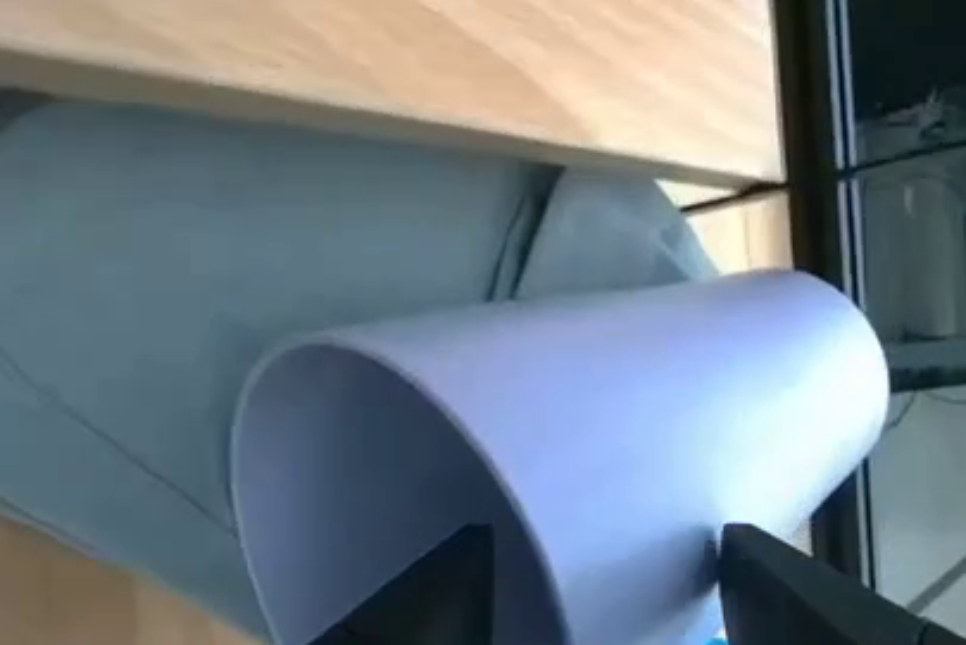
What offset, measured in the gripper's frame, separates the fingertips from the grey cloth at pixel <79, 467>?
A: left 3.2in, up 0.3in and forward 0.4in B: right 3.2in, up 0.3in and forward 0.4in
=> A
